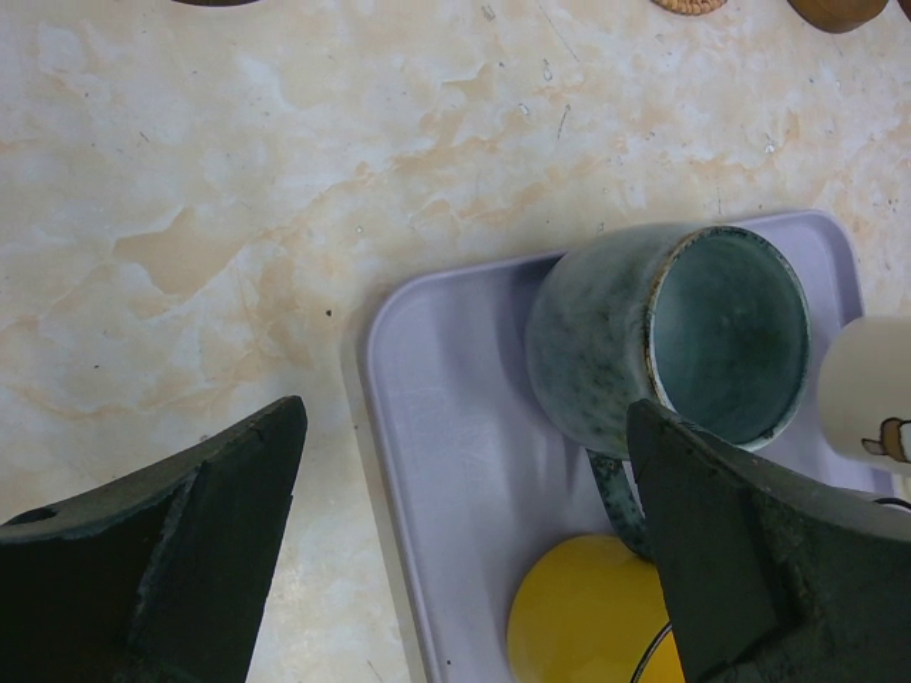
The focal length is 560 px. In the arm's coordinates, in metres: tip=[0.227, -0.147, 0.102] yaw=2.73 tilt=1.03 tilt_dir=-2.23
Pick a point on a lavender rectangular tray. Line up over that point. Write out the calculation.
Lavender rectangular tray: pixel (470, 329)
Spot straight below the gripper: (389, 410)
Offset right in the picture ≈ 0.036 m
Offset up in the picture ≈ 0.035 m
Picture right, in the arm's axes = (cos(yaw), sin(yaw)) = (cos(2.73), sin(2.73)) = (-0.916, 0.400)
Picture up, in the arm's axes = (-sin(yaw), cos(yaw)) = (-0.400, -0.916)
Move = offset right × picture right + offset up × picture up = 0.036 × (-0.916, 0.400) + 0.035 × (-0.400, -0.916) = (-0.047, -0.018) m
New position = tip + move = (0.227, -0.147) + (-0.047, -0.018) = (0.180, -0.165) m
Length of the move = √((-0.047)² + (-0.018)²) = 0.050 m
Lined up to begin with (within 0.02 m)? 0.050 ≥ 0.02, so no
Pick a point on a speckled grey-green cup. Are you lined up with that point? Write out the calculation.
Speckled grey-green cup: pixel (614, 342)
Spot straight below the gripper: (389, 410)
Offset right in the picture ≈ 0.057 m
Offset up in the picture ≈ 0.023 m
Picture right, in the arm's axes = (cos(yaw), sin(yaw)) = (cos(2.73), sin(2.73)) = (-0.916, 0.400)
Picture up, in the arm's axes = (-sin(yaw), cos(yaw)) = (-0.400, -0.916)
Move = offset right × picture right + offset up × picture up = 0.057 × (-0.916, 0.400) + 0.023 × (-0.400, -0.916) = (-0.061, 0.002) m
New position = tip + move = (0.227, -0.147) + (-0.061, 0.002) = (0.166, -0.145) m
Length of the move = √((-0.061)² + 0.002²) = 0.061 m
Lined up (within 0.02 m)? 0.061 ≥ 0.02, so no
